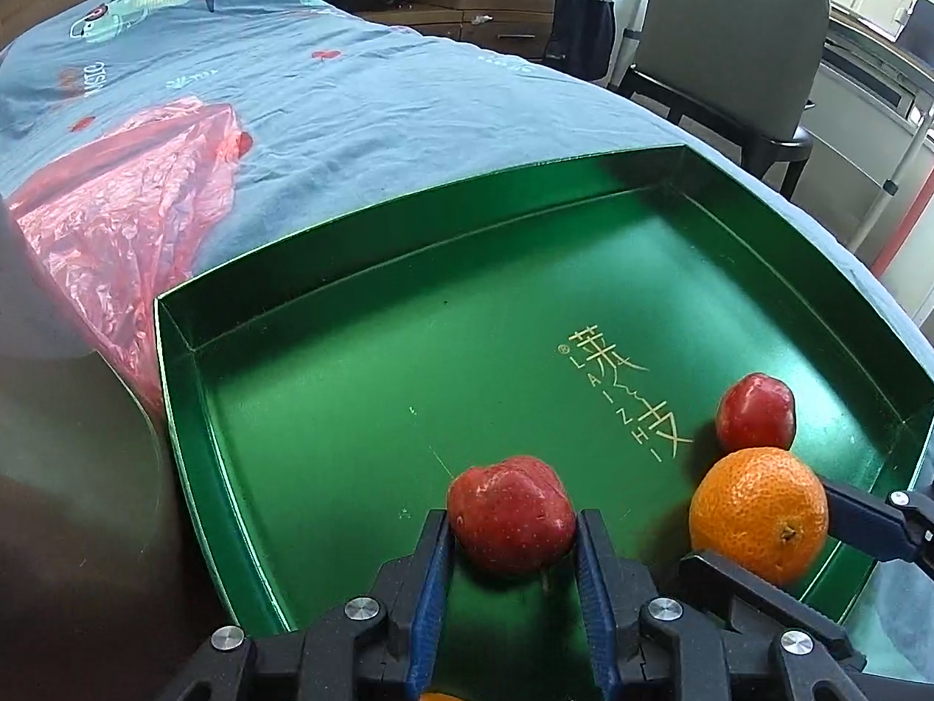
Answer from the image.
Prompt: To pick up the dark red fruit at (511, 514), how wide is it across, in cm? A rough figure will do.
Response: I'd put it at 3 cm.

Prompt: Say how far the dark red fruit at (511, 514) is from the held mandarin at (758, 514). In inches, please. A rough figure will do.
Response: About 3 in.

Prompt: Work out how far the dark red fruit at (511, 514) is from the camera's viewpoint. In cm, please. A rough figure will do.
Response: I'd say 10 cm.

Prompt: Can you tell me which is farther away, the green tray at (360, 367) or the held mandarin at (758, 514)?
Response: Probably the green tray.

